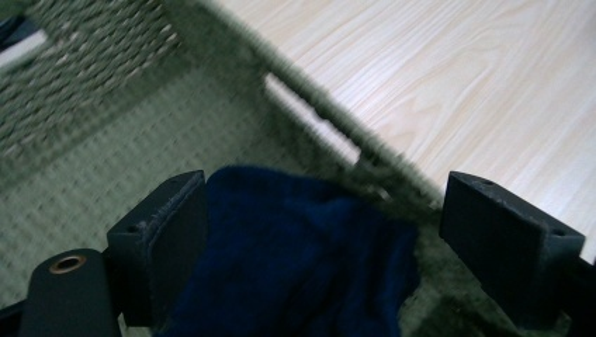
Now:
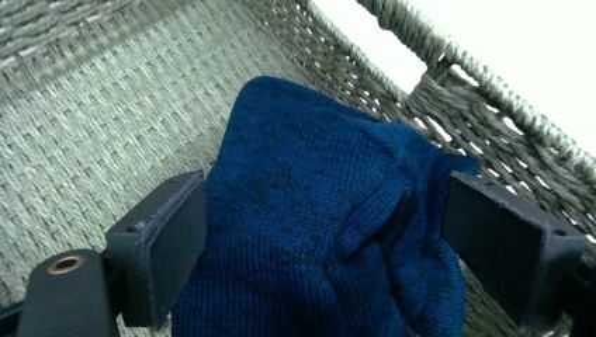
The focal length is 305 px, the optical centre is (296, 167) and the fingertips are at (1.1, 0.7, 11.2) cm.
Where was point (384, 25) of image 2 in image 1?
[321, 117]
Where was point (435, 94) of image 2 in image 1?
[369, 172]
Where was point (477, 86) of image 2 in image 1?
[396, 171]
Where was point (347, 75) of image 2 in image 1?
[307, 144]
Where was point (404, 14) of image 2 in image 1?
[334, 111]
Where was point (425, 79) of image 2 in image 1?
[360, 160]
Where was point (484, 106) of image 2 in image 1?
[404, 186]
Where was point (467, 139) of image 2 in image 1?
[399, 209]
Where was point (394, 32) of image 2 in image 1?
[330, 121]
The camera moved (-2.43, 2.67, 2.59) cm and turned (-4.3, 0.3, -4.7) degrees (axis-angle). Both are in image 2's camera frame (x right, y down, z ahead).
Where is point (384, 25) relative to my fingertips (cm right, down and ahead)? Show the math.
Match in image 1: (321, 117)
Lens distortion: small
With the camera's turn undone = (321, 117) rotated by (4.3, -0.3, 4.7) degrees = (325, 95)
Shift in y = 95 - 25 = 70 px
Pixels from centre = 95 - 167 = -72 px
Depth = (focal length × move down - pixels from centre × move ahead) / shift = (305 × 2.67 - (-72) × 2.59) / 70 = (814.35 - (-186.48)) / 70 = 1000.83 / 70 = 14.3 cm
Right of the camera = (x - centre x) × depth / focal length = (384 - 296) × 14.3 / 305 = 4.1 cm
Down from the camera = (y - centre y) × depth / focal length = (25 - 167) × 14.3 / 305 = -6.7 cm
From the fingertips = (right, down, depth) - fingertips = (4.1, -6.7, 14.3) - (1.1, 0.7, 11.2) = (3.0, -7.4, 3.1) cm
Is that point where the fingertips would close? no
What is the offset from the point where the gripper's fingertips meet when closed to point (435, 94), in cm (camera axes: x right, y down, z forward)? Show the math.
Match in image 1: (369, 172)
Lens distortion: small
With the camera's turn undone = (369, 172) rotated by (4.3, -0.3, 4.7) degrees = (368, 155)
Shift in x = 368 - 435 = -67 px
Pixels from centre = 368 - 296 = 72 px
Depth = (focal length × move right - pixels from centre × move ahead) / shift = (305 × (-2.43) - 72 × 2.59) / (-67) = (-741.15 - 186.48) / (-67) = -927.63 / (-67) = 13.8 cm
Right of the camera = (x - centre x) × depth / focal length = (435 - 296) × 13.8 / 305 = 6.3 cm
Down from the camera = (y - centre y) × depth / focal length = (94 - 167) × 13.8 / 305 = -3.3 cm
From the fingertips = (right, down, depth) - fingertips = (6.3, -3.3, 13.8) - (1.1, 0.7, 11.2) = (5.2, -4.0, 2.6) cm
Is that point where the fingertips would close? no
